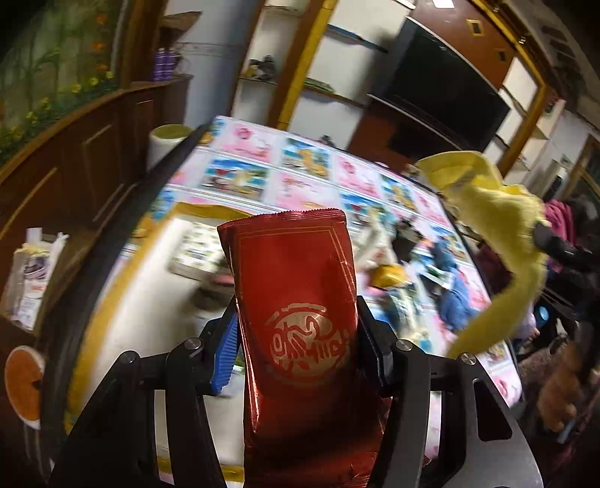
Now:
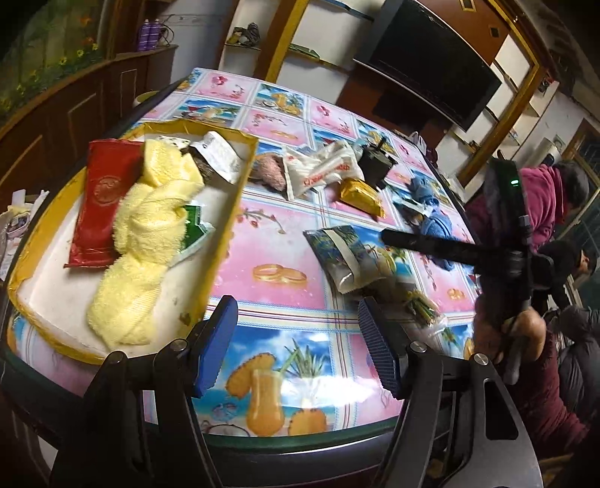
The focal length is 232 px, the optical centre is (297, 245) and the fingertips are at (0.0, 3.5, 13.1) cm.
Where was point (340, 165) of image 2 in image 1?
[376, 253]
